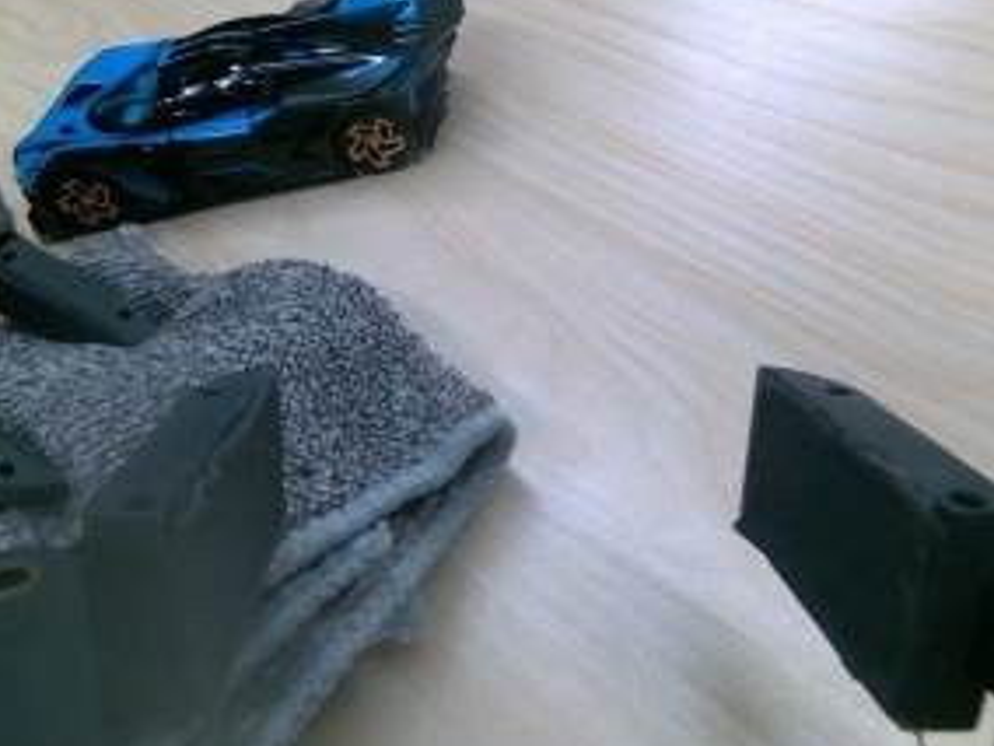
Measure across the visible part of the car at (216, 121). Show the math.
Real size ≈ 13.4 cm
Edge pixels: (23, 186), (452, 43)
Size in the image = sqrt((452 - 23)^2 + (186 - 43)^2) = 452 px
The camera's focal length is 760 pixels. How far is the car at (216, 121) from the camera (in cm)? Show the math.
Depth = focal length * real size / size in the image = 760 * 13.4 / 452 = 22.5 cm
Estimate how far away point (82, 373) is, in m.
0.159
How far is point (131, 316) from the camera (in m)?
0.173
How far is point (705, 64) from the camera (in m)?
0.231
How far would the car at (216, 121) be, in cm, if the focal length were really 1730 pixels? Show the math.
Depth = focal length * real size / size in the image = 1730 * 13.4 / 452 = 51.3 cm
